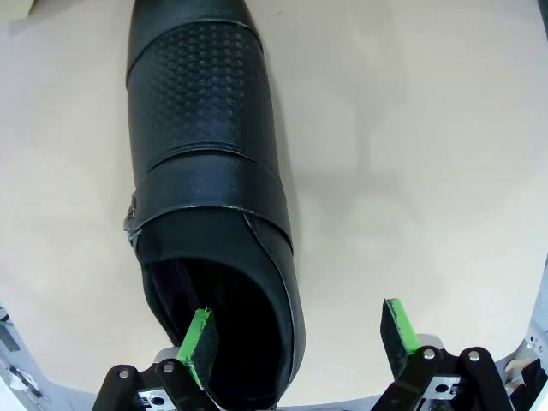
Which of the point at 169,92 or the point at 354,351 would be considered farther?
the point at 354,351

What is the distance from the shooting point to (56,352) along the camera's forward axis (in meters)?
0.280

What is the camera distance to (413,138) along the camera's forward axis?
18.7 centimetres

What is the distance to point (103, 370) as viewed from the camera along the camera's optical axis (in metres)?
0.278

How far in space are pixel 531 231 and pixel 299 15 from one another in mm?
252

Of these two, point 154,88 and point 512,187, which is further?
point 512,187

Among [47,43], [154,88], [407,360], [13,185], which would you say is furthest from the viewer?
[13,185]

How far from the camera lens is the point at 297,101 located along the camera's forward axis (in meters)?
0.185

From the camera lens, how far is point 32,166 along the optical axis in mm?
209

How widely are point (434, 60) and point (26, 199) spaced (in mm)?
348

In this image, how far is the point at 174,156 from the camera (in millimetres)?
118

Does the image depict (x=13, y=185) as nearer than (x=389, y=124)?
No

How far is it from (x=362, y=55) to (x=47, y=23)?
0.250m

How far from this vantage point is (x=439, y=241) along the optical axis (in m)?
0.208

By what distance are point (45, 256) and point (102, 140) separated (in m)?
0.135

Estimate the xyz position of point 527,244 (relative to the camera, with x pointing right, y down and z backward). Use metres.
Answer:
(0.223, 0.026, -0.205)

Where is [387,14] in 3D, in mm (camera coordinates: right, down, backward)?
(74, -130, -162)

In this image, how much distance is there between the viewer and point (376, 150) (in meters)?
0.191

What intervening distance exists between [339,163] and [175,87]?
0.371 feet

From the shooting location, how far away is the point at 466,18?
0.510 feet

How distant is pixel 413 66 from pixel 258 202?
0.476ft

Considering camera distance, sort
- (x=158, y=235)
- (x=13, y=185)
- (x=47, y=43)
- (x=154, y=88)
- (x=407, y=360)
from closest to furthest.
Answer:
(x=407, y=360), (x=158, y=235), (x=154, y=88), (x=47, y=43), (x=13, y=185)

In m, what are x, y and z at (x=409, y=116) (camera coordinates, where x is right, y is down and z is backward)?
(0.090, -0.064, -0.183)
